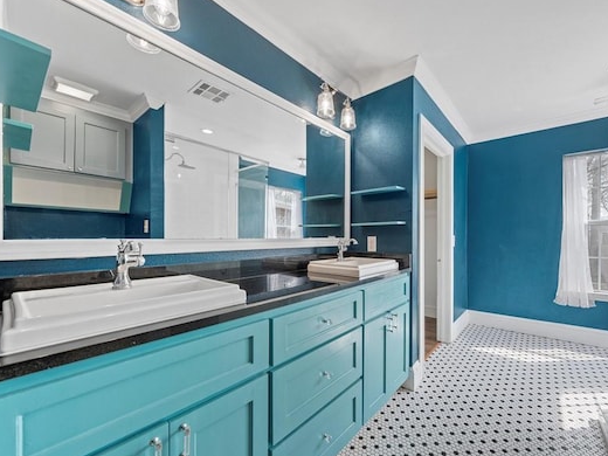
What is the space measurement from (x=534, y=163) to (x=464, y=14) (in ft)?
7.19

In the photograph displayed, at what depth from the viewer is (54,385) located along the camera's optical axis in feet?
2.02

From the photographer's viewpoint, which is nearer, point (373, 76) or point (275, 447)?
point (275, 447)

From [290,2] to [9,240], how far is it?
172 centimetres

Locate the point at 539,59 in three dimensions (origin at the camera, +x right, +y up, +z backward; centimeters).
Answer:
(177, 126, -197)

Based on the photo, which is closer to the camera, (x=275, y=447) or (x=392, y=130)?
(x=275, y=447)

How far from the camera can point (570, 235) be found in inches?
105

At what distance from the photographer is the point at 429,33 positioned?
1804 millimetres

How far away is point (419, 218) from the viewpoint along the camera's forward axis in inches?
84.3

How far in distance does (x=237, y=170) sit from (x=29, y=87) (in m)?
0.87

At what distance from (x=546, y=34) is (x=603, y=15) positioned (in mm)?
272

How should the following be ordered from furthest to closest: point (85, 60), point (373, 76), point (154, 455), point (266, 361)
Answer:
point (373, 76) > point (85, 60) > point (266, 361) > point (154, 455)

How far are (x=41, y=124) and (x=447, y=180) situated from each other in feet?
9.97

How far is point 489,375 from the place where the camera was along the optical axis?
2.08 m

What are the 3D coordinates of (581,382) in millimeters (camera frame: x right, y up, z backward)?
(2166, -1209, -1933)

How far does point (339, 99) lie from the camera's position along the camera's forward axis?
94.6 inches

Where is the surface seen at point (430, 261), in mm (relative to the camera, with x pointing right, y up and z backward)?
(1741, -458, -3640)

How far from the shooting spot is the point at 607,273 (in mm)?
2581

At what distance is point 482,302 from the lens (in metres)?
3.28

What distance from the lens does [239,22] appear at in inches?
66.7

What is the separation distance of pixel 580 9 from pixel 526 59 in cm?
45

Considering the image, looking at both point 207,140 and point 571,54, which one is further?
point 571,54

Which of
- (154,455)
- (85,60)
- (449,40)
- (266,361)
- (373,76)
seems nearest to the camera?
(154,455)
